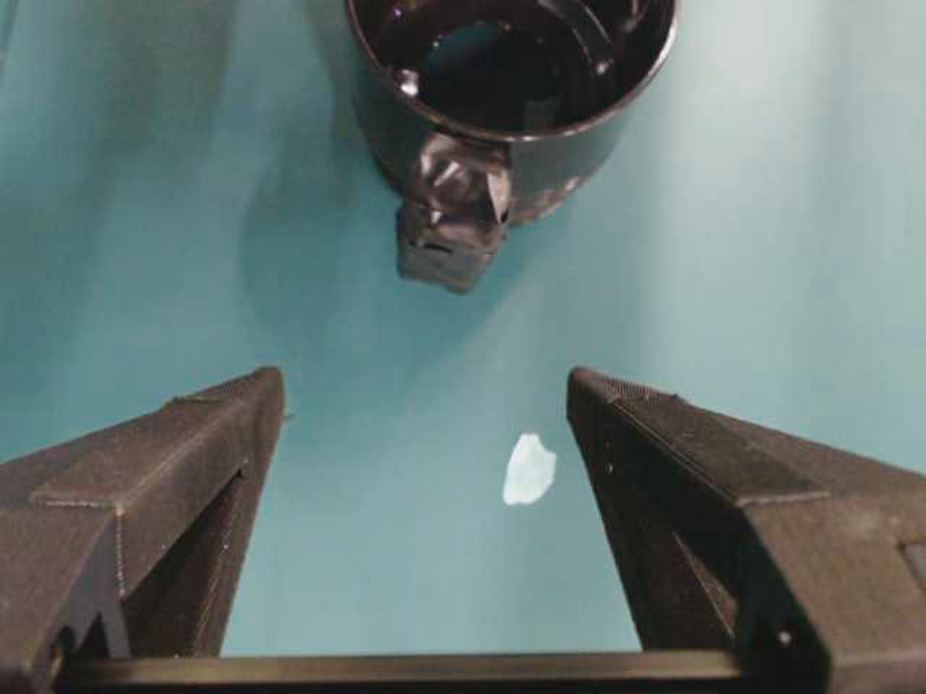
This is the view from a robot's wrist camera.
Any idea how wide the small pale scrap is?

about 0.012 metres

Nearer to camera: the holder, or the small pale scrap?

the holder

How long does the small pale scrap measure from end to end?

about 0.019 metres

